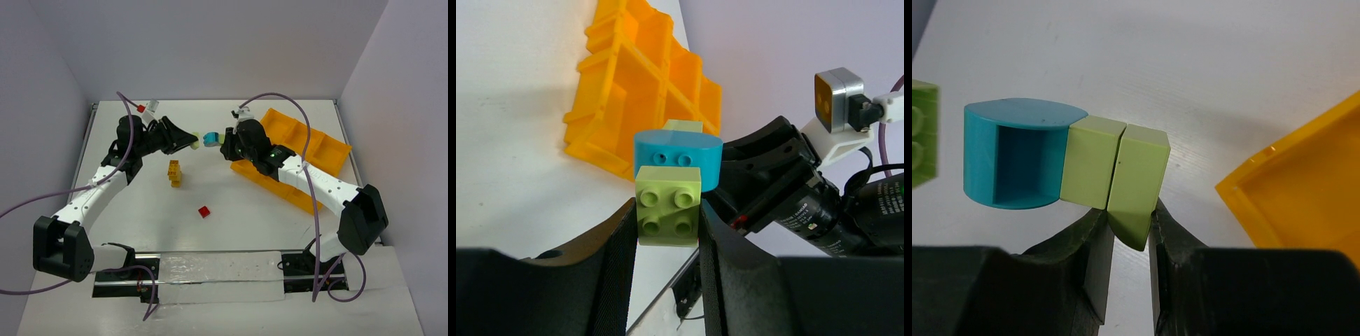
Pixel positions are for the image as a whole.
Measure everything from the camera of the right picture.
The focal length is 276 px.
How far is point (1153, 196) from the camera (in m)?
0.12
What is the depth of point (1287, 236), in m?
0.28
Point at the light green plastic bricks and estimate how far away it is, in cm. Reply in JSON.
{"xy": [1118, 172], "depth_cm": 11.9}
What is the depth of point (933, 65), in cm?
49.4
